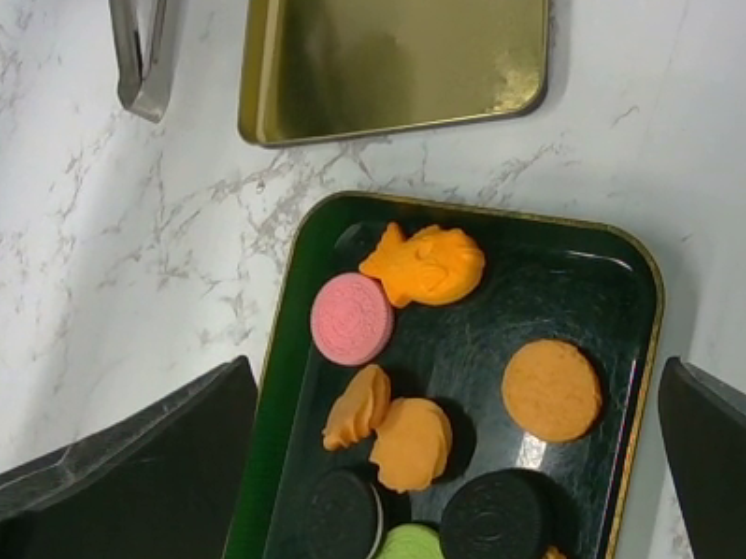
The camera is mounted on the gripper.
If the black tray at 627,389 were pushed a little toward the left edge of the frame, would it get farther from the centre?

no

If we cropped this photo down to only its right half, would the part of the black tray at 627,389 still be in it?

yes

